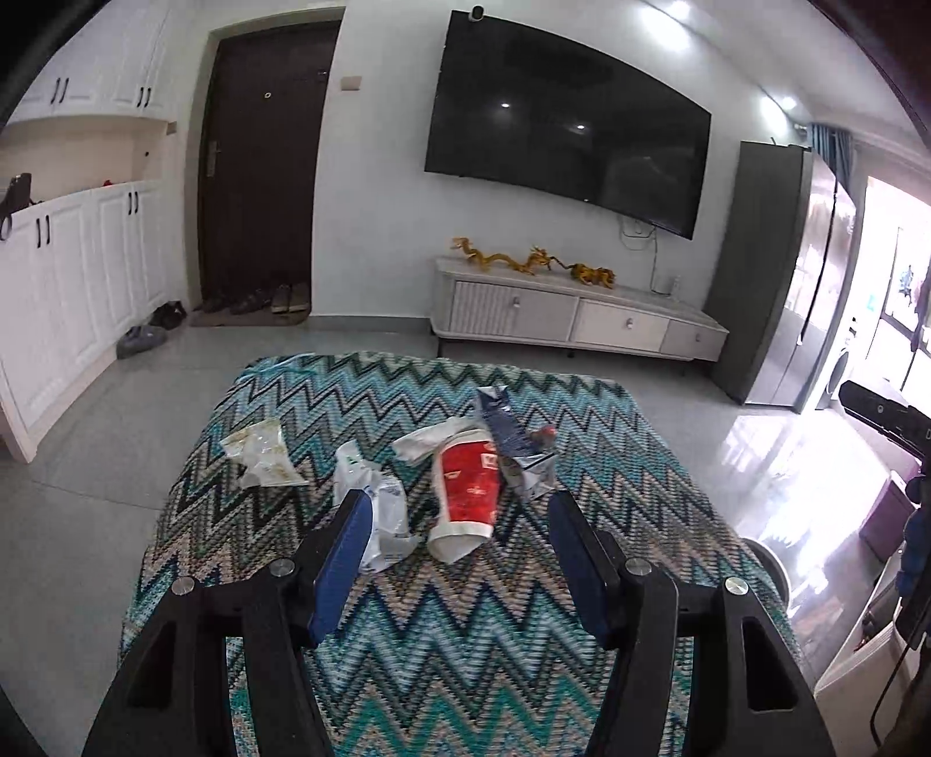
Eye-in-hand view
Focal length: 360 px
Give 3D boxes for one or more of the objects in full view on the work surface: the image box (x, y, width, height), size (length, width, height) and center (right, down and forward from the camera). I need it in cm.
white plastic bag: [220, 418, 89, 71]; [8.5, 6.1, 3.8]; [-18.6, 7.5, 28.2] cm

